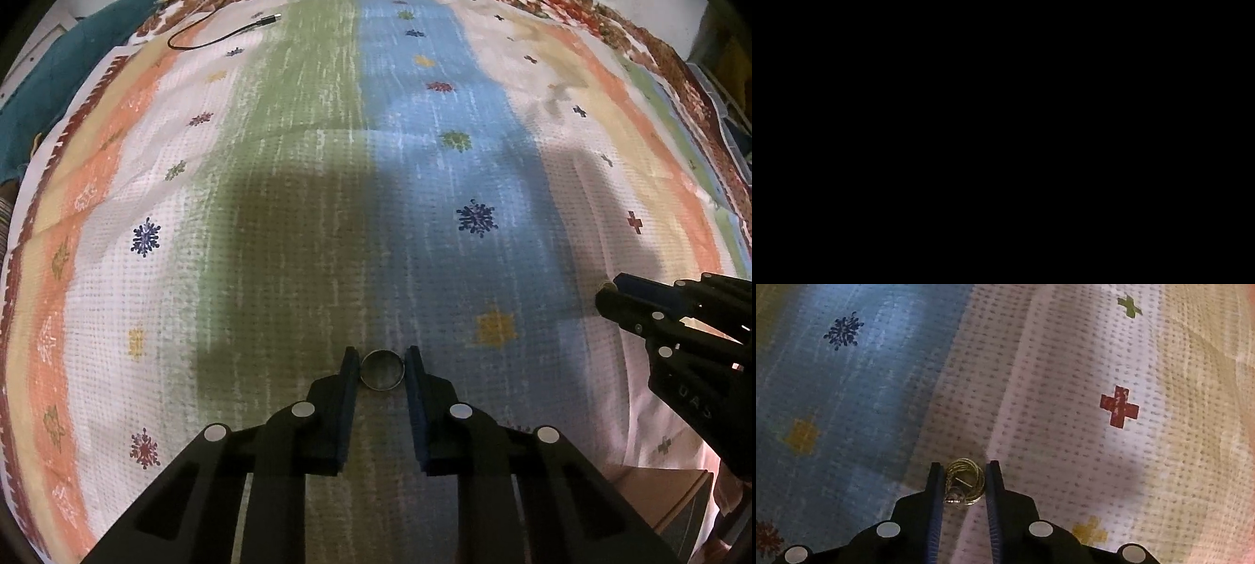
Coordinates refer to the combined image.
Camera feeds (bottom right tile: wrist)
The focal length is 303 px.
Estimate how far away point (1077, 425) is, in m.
0.126
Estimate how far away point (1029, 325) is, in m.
0.139
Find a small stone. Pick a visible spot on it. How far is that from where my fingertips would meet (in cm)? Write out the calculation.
Where the fingertips would meet: pixel (972, 485), depth ≈ 12.9 cm
Small stone: pixel (964, 480), depth ≈ 12.2 cm
Ahead = object depth - fingertip depth = 12.2 - 12.9 = -0.7 cm
Right of the fingertips ≈ -0.3 cm
Down from the fingertips ≈ -0.4 cm
Straight-line distance = sqrt(ahead^2 + right^2 + down^2) = sqrt((-0.7)^2 + (-0.3)^2 + (-0.4)^2) = 0.9 cm
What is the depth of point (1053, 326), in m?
0.139
